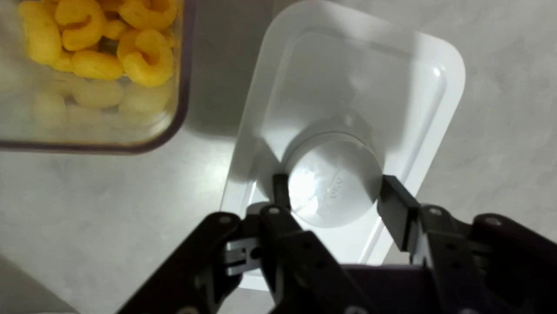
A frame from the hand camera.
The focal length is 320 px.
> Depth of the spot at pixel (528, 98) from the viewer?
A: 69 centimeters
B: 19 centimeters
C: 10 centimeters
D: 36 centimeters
D
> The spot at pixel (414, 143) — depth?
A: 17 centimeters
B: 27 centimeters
A
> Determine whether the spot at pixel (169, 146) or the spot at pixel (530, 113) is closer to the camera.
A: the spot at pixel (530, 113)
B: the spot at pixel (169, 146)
B
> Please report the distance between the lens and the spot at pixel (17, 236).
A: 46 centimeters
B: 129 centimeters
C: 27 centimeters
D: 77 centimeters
C
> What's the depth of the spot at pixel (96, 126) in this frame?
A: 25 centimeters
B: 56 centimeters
A
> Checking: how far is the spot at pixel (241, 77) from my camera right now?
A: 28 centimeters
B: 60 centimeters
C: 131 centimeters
A
